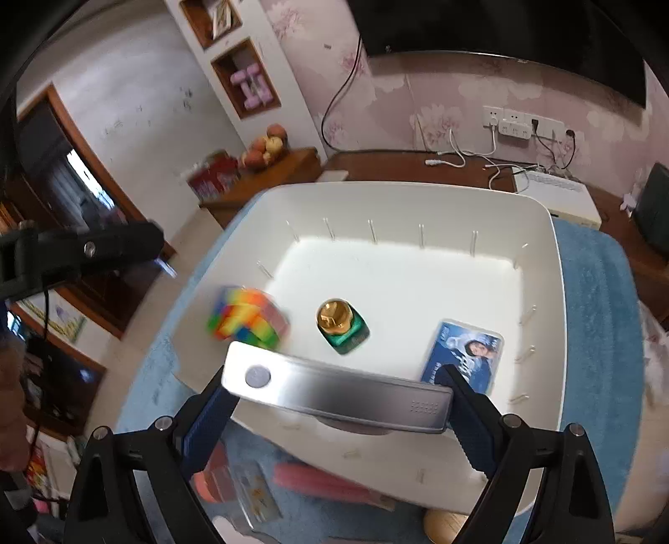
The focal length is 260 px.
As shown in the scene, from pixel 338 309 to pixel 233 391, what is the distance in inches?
5.92

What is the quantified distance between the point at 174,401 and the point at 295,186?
0.321m

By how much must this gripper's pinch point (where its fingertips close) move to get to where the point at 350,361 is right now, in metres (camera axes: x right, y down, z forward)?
(0.010, 0.026, 0.114)

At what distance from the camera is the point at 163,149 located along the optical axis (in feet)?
4.978

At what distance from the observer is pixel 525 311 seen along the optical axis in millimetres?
194

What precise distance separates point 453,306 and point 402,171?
2.751 feet

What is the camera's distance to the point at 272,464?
205mm

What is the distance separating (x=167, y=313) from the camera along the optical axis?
148.5 cm

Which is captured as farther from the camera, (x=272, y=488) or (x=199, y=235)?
(x=199, y=235)

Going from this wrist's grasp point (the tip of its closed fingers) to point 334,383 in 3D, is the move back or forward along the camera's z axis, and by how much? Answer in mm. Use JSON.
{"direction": "back", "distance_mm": 44}

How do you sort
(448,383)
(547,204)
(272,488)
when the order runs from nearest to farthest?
1. (448,383)
2. (272,488)
3. (547,204)

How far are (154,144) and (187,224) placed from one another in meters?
0.816

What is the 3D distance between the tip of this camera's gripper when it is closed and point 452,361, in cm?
10.1

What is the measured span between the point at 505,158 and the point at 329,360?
1.048 meters

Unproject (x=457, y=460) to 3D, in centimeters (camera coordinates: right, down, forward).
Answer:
(9.5, 13.2, 15.9)

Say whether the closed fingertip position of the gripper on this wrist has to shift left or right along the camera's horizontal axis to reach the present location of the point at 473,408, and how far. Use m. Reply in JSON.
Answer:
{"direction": "right", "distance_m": 0.046}

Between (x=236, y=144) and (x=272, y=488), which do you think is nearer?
(x=272, y=488)

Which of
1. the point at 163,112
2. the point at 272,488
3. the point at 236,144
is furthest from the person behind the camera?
the point at 236,144

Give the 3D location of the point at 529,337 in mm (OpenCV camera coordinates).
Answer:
(161, 36, 173)

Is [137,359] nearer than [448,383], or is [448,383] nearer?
[448,383]

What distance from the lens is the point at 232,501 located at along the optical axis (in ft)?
0.616

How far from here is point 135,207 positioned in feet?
4.865

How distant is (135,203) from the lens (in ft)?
4.861

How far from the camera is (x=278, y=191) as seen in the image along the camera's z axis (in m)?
0.297

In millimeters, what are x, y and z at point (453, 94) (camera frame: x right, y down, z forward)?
(421, -739, 662)

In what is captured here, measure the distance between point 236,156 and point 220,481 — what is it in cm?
270.3

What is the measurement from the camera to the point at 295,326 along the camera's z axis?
11.15 inches
